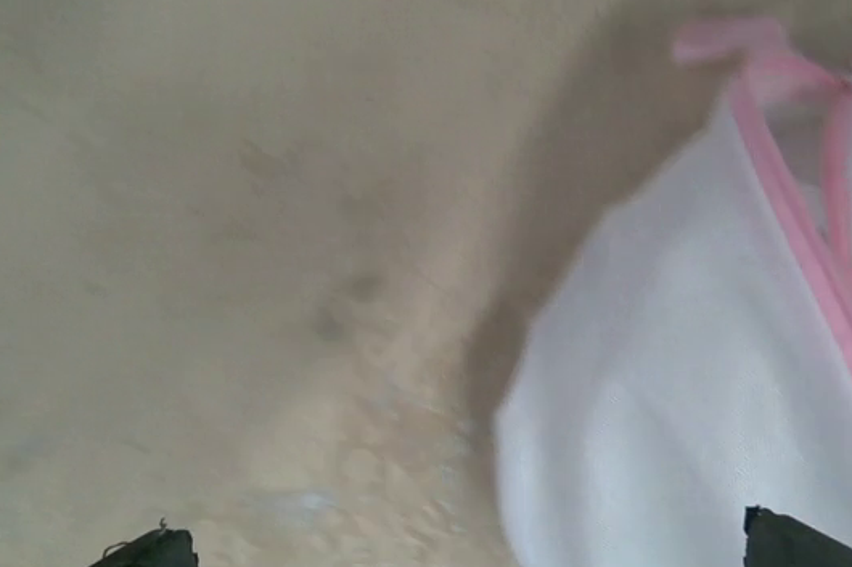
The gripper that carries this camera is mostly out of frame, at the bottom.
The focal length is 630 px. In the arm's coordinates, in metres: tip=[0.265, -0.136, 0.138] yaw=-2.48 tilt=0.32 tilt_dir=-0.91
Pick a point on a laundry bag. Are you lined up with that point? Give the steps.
Laundry bag: at (749, 341)
Going straight down, the gripper lands at: (466, 384)
Offset right in the picture ≈ 0.065 m
Offset up in the picture ≈ 0.024 m
Picture right, in the arm's axes = (cos(yaw), sin(yaw)) = (cos(-2.48), sin(-2.48)) = (-0.789, -0.614)
Picture up, in the arm's axes = (-sin(yaw), cos(yaw)) = (0.614, -0.789)
Move = offset right × picture right + offset up × picture up = 0.065 × (-0.789, -0.614) + 0.024 × (0.614, -0.789) = (-0.037, -0.059) m
Target = tip + move = (0.265, -0.136) + (-0.037, -0.059) = (0.228, -0.195) m
Length of the move = √((-0.037)² + (-0.059)²) = 0.070 m
Lined up (within 0.02 m)? 0.070 ≥ 0.02, so no
